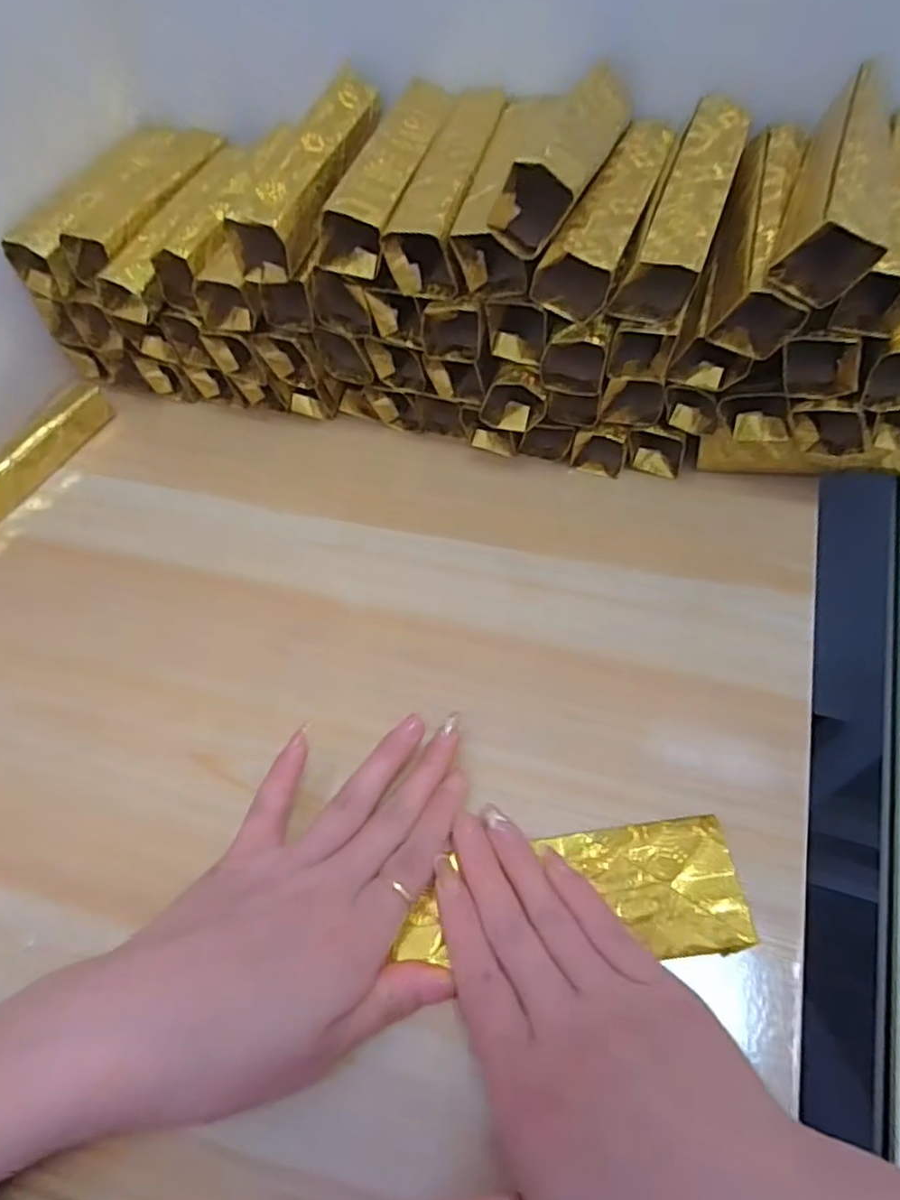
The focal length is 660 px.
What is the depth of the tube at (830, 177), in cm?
27.9
